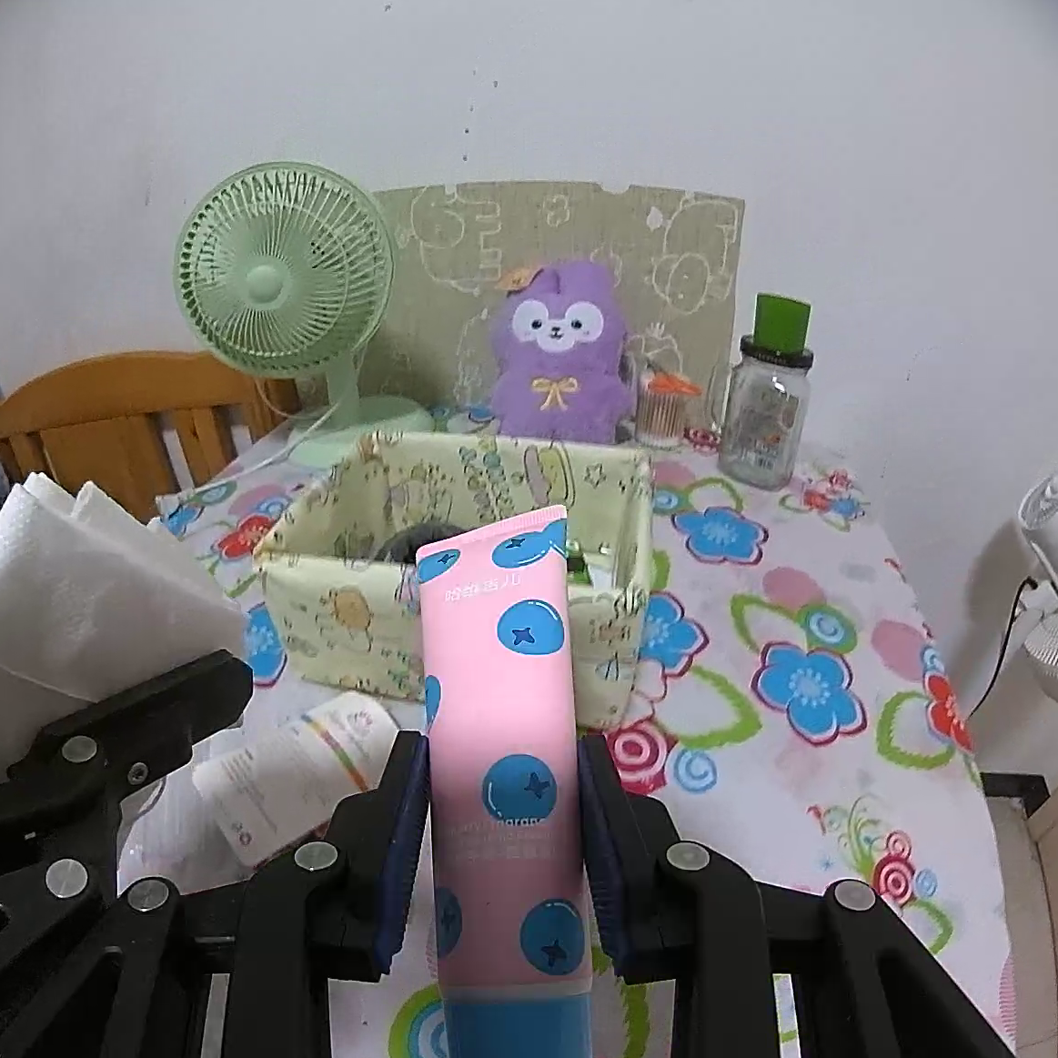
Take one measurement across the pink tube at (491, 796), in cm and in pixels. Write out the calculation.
Physical size ≈ 2.9 cm
Edge pixels: (431, 800), (577, 792)
Size in the image = √((577 - 431)² + (800 - 792)²) = 146 px
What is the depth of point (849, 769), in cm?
26.8
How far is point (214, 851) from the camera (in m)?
0.246
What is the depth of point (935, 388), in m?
0.489
